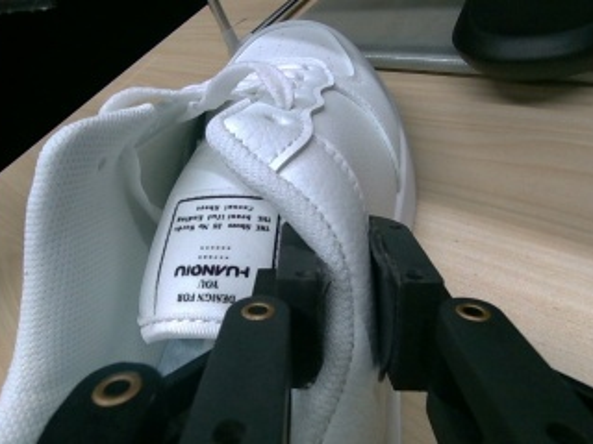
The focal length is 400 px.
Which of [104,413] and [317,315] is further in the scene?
[317,315]

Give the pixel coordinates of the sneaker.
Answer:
(330,139)

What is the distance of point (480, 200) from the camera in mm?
179

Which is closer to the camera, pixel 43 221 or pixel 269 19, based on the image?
pixel 43 221

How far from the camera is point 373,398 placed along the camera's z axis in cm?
8.7

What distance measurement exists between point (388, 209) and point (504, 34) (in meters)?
0.12

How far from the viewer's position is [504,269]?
0.15 metres

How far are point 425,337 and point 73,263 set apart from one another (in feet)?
0.24

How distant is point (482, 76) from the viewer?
0.759 ft

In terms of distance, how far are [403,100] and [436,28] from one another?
0.234 feet

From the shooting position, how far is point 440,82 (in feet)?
0.79

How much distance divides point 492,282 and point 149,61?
1.456ft

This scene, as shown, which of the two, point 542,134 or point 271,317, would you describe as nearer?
point 271,317

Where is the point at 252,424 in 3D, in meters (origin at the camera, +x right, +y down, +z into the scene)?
(-0.005, 0.024, 0.047)

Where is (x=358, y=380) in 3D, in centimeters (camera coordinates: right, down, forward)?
(1.3, 3.3, 8.3)

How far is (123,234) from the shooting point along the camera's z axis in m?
0.10

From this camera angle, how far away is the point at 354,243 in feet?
0.30

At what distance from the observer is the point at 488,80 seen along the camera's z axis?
0.745 feet
